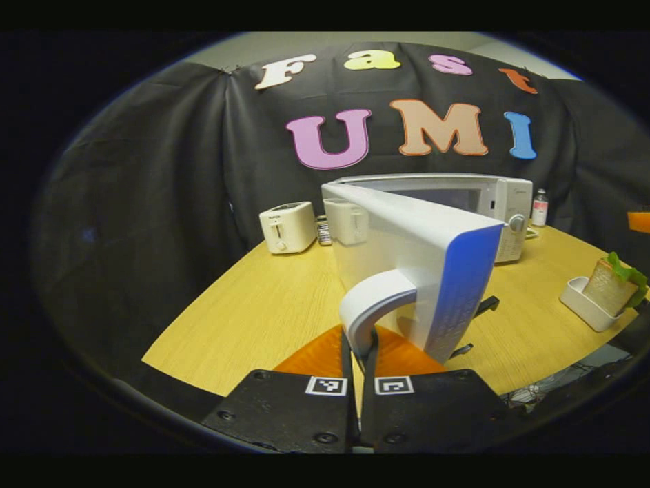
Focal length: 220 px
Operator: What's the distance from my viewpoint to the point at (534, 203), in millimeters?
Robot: about 512 millimeters
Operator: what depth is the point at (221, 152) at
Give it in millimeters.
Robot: about 774 millimeters
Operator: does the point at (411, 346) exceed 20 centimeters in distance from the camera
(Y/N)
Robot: N
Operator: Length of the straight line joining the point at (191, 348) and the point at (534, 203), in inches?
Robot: about 42.4 inches
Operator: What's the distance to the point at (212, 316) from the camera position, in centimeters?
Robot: about 38.6 centimeters
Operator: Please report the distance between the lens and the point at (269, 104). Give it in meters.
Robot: about 0.684 meters
